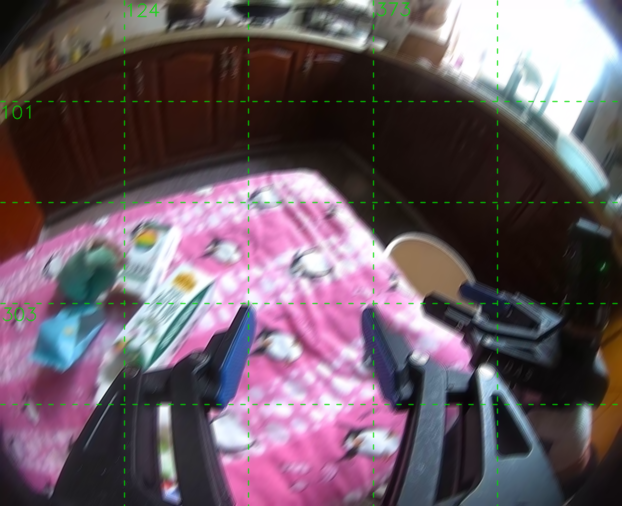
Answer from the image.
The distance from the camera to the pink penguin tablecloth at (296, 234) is 13.2 inches.
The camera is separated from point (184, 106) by 34.1 inches.
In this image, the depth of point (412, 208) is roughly 49.4 inches.
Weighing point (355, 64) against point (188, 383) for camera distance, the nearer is point (188, 383).
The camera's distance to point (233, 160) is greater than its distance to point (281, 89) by 8.9 inches.
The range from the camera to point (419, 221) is 48.8 inches.
